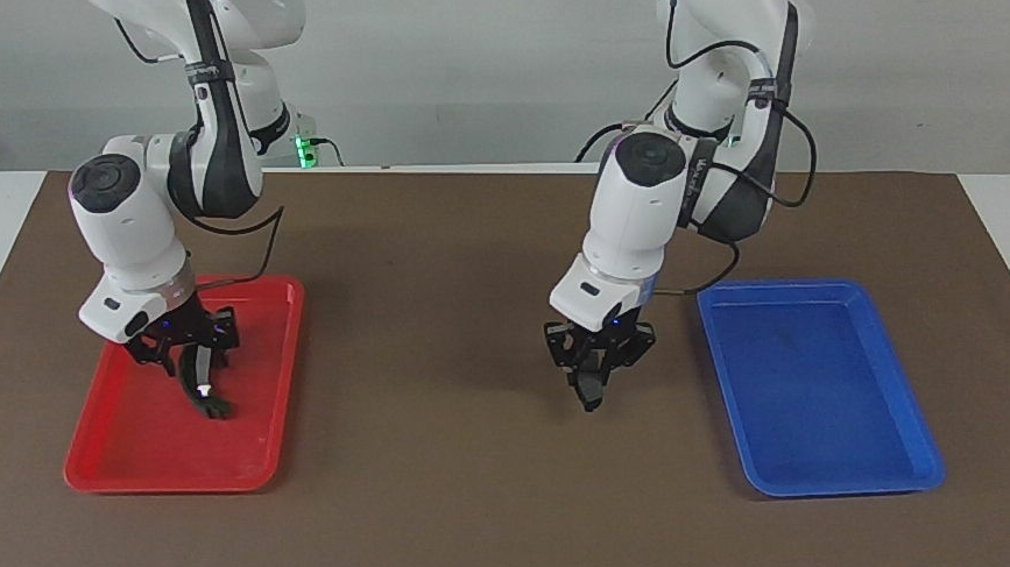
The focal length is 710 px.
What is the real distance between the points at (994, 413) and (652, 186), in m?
0.686
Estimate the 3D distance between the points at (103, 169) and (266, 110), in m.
0.560
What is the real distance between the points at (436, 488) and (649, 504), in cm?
27.2
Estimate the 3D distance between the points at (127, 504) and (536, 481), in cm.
51.5
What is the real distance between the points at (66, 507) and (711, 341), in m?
0.880
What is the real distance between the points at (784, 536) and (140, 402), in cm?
85.8
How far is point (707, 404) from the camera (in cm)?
99.1
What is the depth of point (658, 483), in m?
0.924
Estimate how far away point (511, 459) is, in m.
0.941
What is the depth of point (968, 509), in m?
0.913
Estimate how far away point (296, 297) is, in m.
1.065
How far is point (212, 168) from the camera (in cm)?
79.4
